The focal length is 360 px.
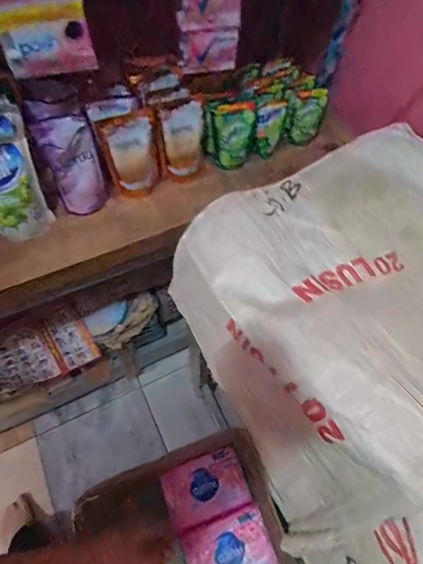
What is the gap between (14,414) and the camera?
3.934 feet

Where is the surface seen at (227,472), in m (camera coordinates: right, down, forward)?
(0.033, 0.383, 0.716)

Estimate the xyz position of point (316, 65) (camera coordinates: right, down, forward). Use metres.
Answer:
(0.269, -0.552, 0.908)

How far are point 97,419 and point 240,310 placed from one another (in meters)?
1.03

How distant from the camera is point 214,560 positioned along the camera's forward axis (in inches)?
25.92

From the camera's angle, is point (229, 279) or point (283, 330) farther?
point (229, 279)

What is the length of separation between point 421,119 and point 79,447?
1486 mm

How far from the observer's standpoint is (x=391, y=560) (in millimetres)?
395

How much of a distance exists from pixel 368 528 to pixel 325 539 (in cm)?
6.6

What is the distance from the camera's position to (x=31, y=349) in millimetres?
1062

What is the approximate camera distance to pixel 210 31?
2.092 feet

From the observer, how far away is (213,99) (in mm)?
824

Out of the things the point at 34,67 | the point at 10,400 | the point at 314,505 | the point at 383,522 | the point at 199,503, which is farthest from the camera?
the point at 10,400

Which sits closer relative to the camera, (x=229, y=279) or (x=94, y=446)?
(x=229, y=279)

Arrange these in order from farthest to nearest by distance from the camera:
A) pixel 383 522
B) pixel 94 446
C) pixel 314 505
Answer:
pixel 94 446 → pixel 314 505 → pixel 383 522

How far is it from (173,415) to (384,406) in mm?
1105

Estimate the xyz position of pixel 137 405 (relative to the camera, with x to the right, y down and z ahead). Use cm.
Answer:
(-28.5, 47.8, 137.9)

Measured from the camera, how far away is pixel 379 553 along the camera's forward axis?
409mm

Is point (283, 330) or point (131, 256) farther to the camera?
point (131, 256)

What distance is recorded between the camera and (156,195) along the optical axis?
85.7cm

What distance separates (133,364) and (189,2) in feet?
3.64

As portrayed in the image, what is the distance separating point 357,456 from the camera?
422 millimetres

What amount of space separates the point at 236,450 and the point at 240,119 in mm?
721
